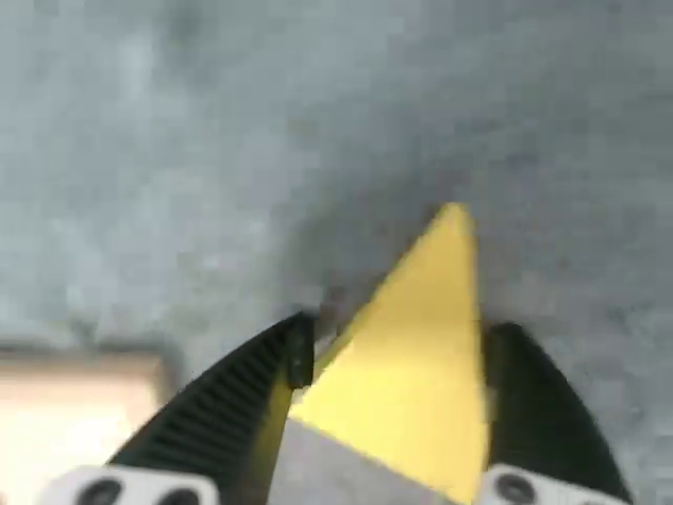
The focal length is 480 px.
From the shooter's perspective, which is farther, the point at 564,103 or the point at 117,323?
the point at 117,323

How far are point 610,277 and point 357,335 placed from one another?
0.197 feet

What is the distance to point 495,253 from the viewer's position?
4.33 inches

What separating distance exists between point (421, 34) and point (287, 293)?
2.53 inches

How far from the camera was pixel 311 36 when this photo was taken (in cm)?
9.4

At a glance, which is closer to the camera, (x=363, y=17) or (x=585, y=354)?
(x=363, y=17)

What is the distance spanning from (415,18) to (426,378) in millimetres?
79

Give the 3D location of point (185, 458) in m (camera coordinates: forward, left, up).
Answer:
(0.080, 0.024, -0.035)

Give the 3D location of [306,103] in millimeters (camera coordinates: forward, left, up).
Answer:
(99, 5, 30)

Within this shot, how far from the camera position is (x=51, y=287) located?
0.394ft

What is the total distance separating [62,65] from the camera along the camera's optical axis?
0.323 feet

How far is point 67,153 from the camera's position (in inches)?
4.16

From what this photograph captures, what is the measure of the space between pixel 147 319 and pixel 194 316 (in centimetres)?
1.2

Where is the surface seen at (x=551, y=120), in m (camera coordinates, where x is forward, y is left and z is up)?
(0.098, -0.045, 0.026)

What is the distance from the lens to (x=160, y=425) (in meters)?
0.086

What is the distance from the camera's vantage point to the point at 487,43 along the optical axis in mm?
93

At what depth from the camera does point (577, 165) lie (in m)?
0.101

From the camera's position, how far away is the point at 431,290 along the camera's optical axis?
0.352 ft

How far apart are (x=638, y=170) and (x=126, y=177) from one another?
0.111 m

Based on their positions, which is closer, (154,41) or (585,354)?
(154,41)

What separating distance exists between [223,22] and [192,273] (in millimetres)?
56
